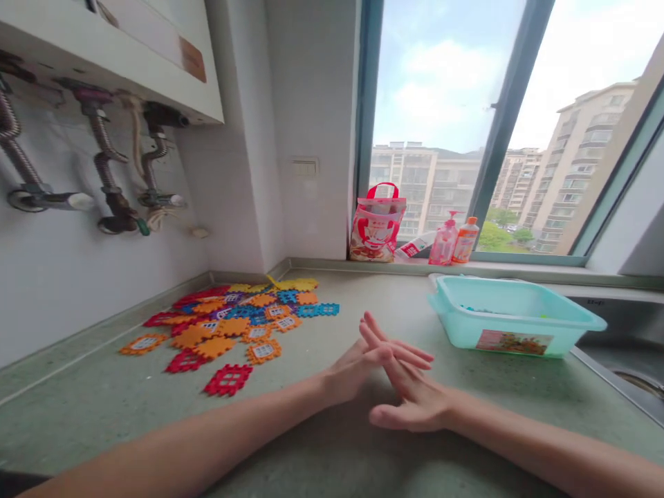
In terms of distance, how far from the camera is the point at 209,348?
1.371 ft

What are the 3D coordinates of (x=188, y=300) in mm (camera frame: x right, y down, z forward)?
(-352, 171, 582)

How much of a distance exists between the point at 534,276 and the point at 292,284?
2.672 feet

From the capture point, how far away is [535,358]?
0.361 meters

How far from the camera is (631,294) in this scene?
59.9 cm

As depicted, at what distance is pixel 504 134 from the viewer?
1.971 ft

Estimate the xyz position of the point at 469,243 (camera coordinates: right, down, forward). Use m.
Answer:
(0.479, -0.025, 0.689)

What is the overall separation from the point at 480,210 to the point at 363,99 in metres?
0.613

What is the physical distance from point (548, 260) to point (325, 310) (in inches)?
36.31

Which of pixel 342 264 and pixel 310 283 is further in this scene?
pixel 342 264

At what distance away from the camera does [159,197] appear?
0.476m

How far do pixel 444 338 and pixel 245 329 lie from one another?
410mm

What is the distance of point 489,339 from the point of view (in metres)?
0.362

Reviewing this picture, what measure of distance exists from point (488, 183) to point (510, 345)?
25.52 inches

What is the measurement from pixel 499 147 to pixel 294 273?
858 millimetres

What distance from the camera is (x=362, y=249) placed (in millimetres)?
726

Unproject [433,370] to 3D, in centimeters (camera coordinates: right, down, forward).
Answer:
(17.1, 26.8, 34.3)

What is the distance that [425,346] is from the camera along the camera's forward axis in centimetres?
39.6

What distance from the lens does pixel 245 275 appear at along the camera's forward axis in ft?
2.222
